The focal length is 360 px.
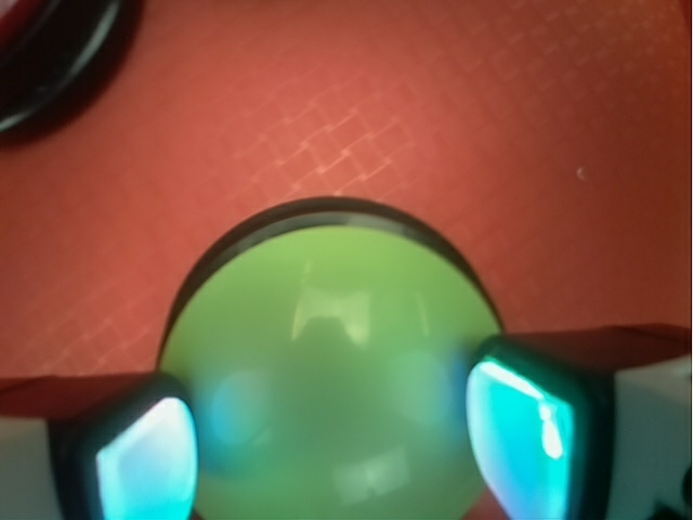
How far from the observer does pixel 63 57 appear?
82mm

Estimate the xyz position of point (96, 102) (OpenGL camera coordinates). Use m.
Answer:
(-0.066, 0.046, -0.096)

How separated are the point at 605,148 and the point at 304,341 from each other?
0.355 ft

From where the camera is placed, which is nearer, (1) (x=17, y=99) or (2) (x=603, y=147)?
(1) (x=17, y=99)

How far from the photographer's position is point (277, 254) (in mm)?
67

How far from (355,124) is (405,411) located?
0.075 meters

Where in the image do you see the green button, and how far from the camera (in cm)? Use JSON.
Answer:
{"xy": [330, 358], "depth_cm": 6.8}

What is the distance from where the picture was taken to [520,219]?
0.102 meters

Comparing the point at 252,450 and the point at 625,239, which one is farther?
the point at 625,239

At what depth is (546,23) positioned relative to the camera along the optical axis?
10.1cm

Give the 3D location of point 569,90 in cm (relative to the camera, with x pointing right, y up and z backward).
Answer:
(7.3, 5.3, -10.2)

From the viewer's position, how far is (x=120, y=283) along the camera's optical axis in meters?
0.097

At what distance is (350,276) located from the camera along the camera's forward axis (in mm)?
68

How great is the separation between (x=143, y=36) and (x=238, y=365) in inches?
3.78

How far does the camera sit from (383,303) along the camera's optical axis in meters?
0.068

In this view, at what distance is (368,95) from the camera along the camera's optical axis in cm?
9.9

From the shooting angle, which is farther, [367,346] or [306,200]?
[306,200]
